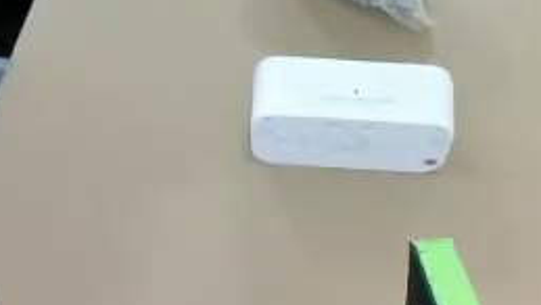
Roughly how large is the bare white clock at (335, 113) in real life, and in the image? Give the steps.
Physical size ≈ 13.3 cm
Edge pixels: (250, 109), (453, 120)
Apparent size = √((453 - 250)² + (120 - 109)²) = 203 px
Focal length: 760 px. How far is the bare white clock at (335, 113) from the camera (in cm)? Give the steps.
Distance = focal length × physical size / apparent size = 760 × 13.3 / 203 = 49.8 cm
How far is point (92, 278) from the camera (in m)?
0.498
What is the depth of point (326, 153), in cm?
51.7
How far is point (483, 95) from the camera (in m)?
0.562
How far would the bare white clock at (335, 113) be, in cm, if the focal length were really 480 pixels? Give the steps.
Distance = focal length × physical size / apparent size = 480 × 13.3 / 203 = 31.4 cm
